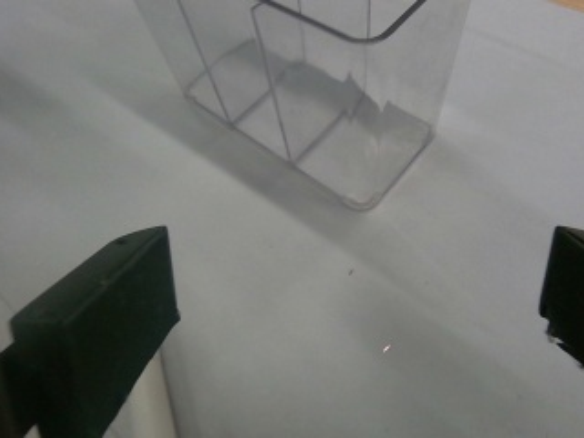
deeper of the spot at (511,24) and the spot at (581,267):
spot at (511,24)
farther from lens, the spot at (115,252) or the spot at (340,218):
spot at (340,218)
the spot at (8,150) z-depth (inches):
8.6
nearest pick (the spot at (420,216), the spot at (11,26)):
spot at (420,216)
